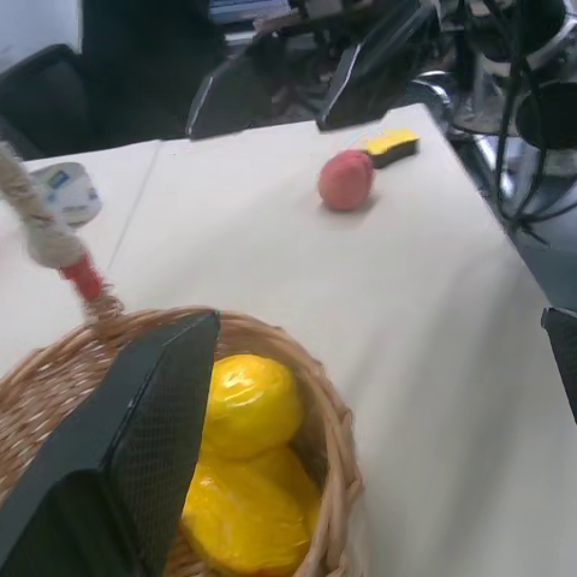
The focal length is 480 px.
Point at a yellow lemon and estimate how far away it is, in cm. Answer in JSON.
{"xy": [253, 405], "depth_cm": 24.3}
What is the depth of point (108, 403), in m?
0.065
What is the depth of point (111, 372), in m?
0.072
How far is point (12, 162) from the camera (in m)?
0.199
